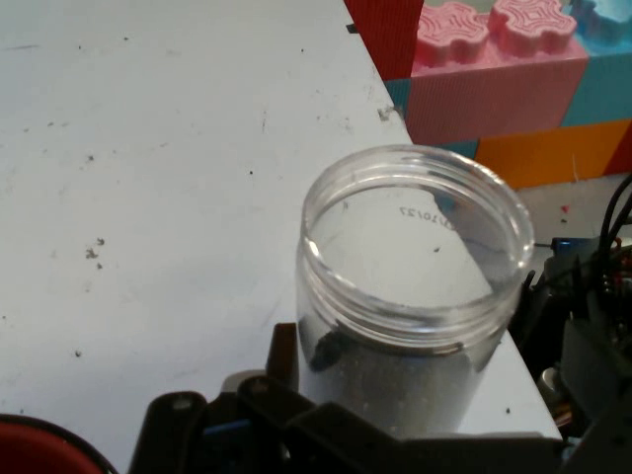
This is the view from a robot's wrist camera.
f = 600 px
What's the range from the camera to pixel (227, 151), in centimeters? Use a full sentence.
The z-distance from the camera to pixel (227, 151) is 44.4 cm.
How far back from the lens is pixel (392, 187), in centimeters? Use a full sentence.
The camera sees pixel (392, 187) at a depth of 17.9 cm.
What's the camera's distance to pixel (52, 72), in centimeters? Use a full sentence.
Judging by eye, pixel (52, 72) is 50.6 cm from the camera.
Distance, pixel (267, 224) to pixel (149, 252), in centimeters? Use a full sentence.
The direct distance between pixel (267, 224) and pixel (149, 252) works out to 7.7 cm.
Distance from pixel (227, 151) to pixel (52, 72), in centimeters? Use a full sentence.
Measured point to point, pixel (52, 72) and pixel (227, 151) are 18.2 cm apart.
